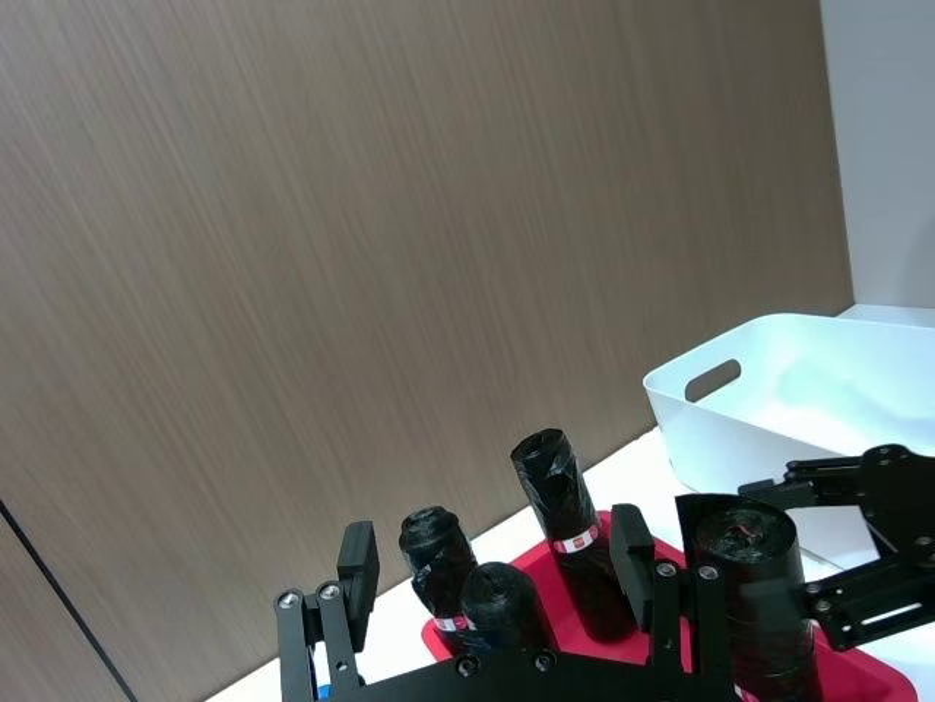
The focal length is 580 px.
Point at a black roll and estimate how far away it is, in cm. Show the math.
Location: (544, 457)
Edge pixels: (534, 435), (614, 639)
Size in the image = sqrt((614 - 534)**2 + (639 - 435)**2) = 219 px
Physical size ~ 16.2 cm
Depth = focal length * physical size / size in the image = 580 * 16.2 / 219 = 42.9 cm
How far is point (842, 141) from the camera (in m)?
0.79
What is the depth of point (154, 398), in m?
0.46
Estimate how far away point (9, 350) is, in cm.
41.8
